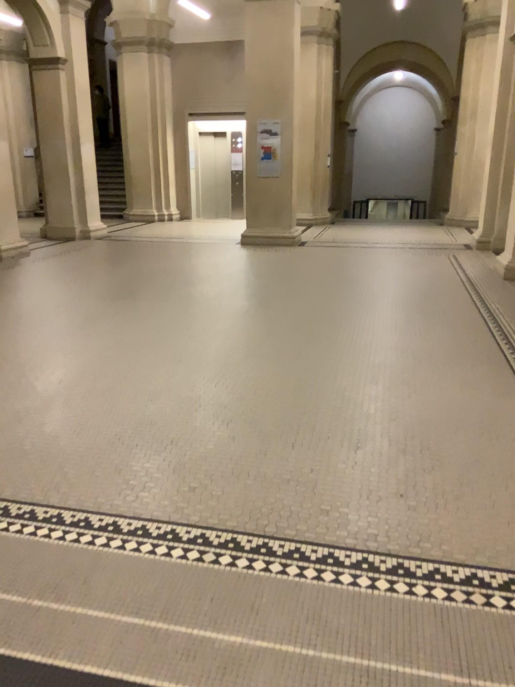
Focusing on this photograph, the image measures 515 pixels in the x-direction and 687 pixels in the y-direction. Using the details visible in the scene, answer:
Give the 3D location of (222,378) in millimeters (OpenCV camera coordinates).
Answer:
(-227, 285, 3811)

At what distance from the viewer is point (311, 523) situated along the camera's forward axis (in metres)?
2.29

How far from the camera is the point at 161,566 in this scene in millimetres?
2043

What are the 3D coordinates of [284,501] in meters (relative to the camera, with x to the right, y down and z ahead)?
(0.12, 0.71, 2.43)

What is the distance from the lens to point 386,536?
2.20 m

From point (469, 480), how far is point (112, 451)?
5.67 ft

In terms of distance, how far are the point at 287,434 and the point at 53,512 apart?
1226 mm

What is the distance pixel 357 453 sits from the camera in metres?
2.84

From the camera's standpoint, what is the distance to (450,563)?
80.7 inches

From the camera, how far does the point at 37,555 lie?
210cm

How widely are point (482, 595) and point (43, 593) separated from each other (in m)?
1.48

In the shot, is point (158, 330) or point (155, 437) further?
point (158, 330)

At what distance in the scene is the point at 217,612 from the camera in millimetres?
1831

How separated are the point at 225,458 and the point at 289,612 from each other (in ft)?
3.37

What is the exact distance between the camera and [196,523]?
2287 millimetres

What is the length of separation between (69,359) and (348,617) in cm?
295

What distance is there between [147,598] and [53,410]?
172 centimetres

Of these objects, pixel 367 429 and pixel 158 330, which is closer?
pixel 367 429

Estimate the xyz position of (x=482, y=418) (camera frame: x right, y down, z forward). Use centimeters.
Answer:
(129, 47, 323)

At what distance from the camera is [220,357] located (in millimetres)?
4219
